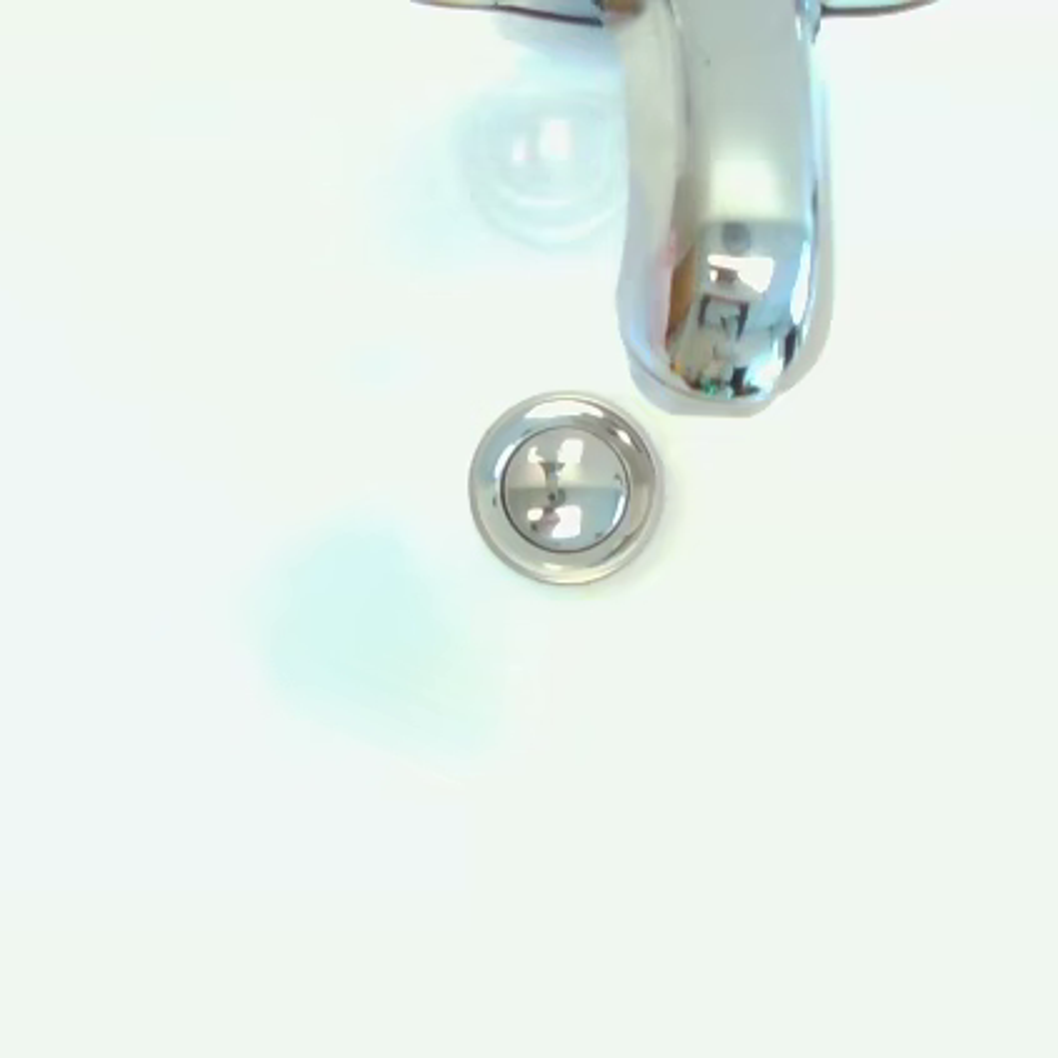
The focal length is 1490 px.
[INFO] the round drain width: 5.4cm
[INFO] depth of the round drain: 43.8cm
